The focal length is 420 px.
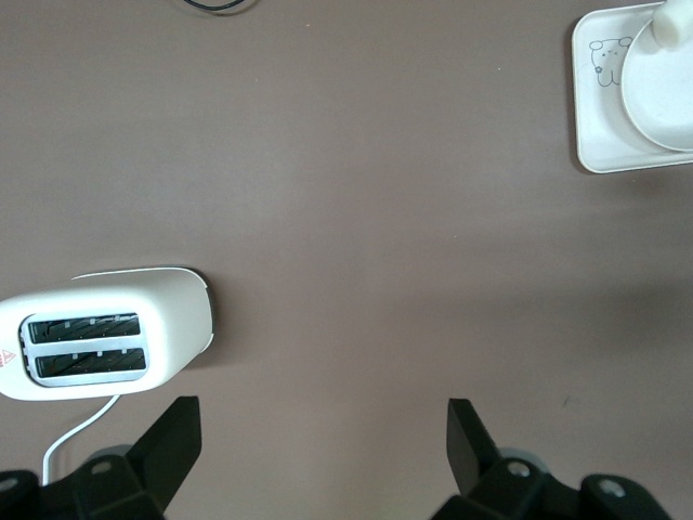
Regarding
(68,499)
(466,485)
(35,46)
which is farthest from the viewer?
(35,46)

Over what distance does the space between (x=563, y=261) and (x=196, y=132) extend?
57.4 centimetres

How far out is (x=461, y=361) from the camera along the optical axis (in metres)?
0.646

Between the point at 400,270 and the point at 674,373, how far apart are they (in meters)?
0.460

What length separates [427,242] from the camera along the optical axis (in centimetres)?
62.4

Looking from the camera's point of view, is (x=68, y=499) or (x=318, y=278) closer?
(x=68, y=499)

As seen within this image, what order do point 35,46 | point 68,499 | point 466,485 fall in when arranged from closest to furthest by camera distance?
1. point 68,499
2. point 466,485
3. point 35,46

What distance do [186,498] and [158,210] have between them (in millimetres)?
465

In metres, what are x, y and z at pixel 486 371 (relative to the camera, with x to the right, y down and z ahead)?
(0.212, 0.165, 0.648)

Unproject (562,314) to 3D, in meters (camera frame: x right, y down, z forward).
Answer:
(0.324, 0.076, 0.637)

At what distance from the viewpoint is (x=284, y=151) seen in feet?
1.993

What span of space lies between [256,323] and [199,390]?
14.2cm

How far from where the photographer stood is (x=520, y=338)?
642 millimetres

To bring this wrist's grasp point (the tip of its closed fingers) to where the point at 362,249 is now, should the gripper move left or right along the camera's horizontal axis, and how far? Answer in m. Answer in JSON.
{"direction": "right", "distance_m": 0.029}

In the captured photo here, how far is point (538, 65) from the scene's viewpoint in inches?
23.33

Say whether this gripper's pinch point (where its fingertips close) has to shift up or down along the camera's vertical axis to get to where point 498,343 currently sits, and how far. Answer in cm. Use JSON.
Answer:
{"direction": "down", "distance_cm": 5.9}

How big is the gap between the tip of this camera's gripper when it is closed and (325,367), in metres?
0.495

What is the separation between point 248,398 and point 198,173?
1.148 ft

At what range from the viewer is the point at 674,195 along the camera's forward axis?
0.614 meters

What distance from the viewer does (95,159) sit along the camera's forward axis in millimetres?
609

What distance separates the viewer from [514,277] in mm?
630

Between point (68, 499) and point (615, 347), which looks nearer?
point (68, 499)

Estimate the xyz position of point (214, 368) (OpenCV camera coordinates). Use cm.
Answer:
(-20.9, 16.2, 64.9)

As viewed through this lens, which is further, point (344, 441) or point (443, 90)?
point (344, 441)

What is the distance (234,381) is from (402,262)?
31.9 cm

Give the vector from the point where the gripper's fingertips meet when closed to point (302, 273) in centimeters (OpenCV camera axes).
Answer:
(-6.0, -4.9, 46.6)

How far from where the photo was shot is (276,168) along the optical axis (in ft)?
2.003
